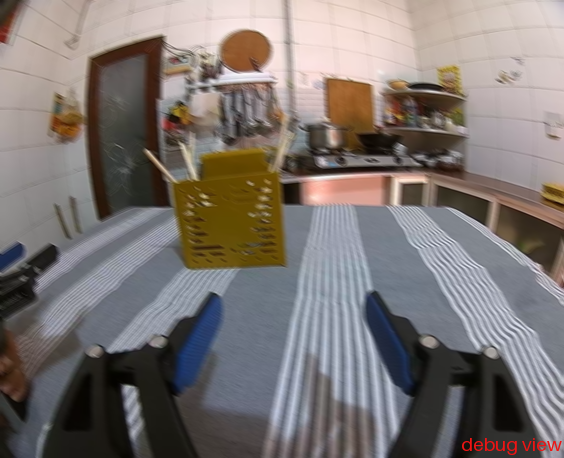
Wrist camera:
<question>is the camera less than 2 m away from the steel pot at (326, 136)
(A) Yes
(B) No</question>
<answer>A</answer>
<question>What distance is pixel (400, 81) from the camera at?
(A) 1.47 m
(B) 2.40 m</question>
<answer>A</answer>
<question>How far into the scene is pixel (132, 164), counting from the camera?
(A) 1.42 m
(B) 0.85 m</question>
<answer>A</answer>
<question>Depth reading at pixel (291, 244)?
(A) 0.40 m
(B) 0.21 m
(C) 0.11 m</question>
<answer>A</answer>
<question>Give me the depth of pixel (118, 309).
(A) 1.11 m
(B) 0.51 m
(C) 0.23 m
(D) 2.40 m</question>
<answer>C</answer>
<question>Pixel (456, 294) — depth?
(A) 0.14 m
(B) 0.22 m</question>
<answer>B</answer>
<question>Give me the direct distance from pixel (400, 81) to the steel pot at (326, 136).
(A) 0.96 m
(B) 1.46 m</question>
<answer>A</answer>
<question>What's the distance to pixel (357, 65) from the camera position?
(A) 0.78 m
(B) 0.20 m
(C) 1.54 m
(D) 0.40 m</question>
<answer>C</answer>
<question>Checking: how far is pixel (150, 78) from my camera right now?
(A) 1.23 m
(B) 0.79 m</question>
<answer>A</answer>
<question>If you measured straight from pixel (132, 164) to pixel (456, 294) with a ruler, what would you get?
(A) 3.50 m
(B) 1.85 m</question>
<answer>B</answer>
